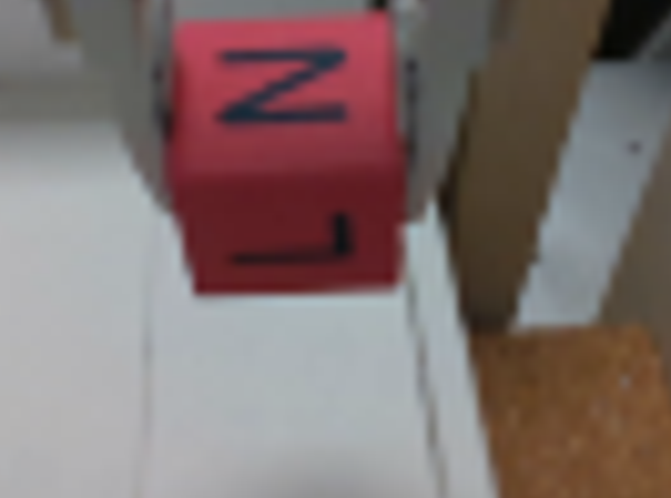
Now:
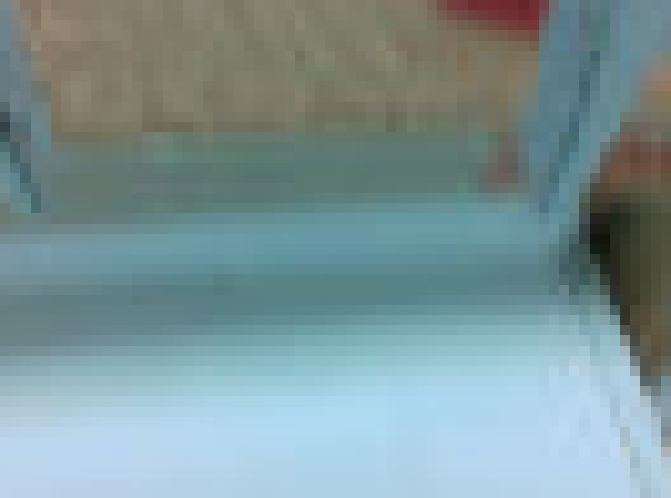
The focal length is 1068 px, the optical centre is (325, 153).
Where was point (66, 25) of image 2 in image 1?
out of view
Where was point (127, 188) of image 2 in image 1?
out of view
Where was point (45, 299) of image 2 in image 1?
out of view
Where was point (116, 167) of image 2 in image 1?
out of view
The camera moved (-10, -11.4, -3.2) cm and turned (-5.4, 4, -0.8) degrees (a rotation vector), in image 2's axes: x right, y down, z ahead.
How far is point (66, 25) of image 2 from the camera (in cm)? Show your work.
In image 1: out of view, so can't triangulate
Depth by eye ≈ 30.5 cm
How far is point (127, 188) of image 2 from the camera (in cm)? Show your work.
In image 1: out of view, so can't triangulate
Depth by eye ≈ 29.1 cm
